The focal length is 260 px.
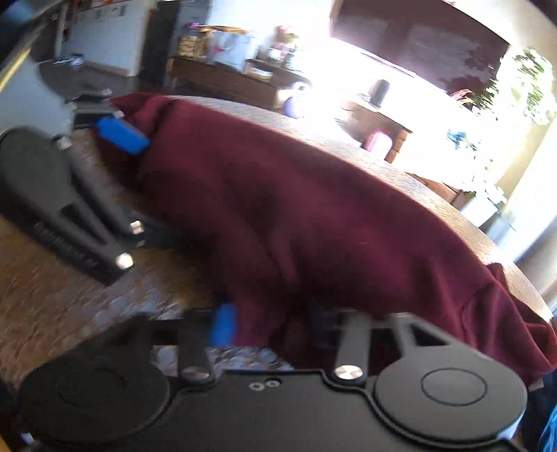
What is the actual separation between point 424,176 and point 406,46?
92.5 cm

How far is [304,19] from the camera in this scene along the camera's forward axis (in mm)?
1427

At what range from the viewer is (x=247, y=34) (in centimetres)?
167.9

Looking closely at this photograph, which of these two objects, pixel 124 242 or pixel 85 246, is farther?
pixel 124 242

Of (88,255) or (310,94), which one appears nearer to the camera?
(88,255)

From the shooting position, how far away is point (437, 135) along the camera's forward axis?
144.8 centimetres

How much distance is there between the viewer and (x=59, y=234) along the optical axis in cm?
9.3

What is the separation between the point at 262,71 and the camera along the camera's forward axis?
1.589 m

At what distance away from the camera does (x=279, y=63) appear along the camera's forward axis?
62.08 inches

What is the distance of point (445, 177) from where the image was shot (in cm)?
131.6

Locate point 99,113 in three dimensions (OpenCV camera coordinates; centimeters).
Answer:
(-13.9, -10.0, 15.2)

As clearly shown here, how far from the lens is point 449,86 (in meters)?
1.204

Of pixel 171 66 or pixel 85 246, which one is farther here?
pixel 171 66

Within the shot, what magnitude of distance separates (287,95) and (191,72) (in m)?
0.892

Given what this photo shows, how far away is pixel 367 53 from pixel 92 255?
1954 mm

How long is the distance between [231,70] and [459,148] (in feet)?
5.740

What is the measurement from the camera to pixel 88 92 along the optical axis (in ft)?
0.480

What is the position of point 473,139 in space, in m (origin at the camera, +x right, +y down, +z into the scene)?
(1.337, -0.677, 1.270)

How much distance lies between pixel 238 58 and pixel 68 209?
191.5 centimetres

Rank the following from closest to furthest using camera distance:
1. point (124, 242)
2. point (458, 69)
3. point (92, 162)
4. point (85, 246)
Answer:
point (85, 246)
point (124, 242)
point (92, 162)
point (458, 69)

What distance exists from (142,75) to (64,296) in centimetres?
284.5

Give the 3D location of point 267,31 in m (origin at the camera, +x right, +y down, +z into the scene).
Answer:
(-0.061, -1.692, 1.604)

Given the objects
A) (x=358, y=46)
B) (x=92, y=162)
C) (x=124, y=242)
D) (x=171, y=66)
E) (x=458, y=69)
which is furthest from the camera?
(x=171, y=66)
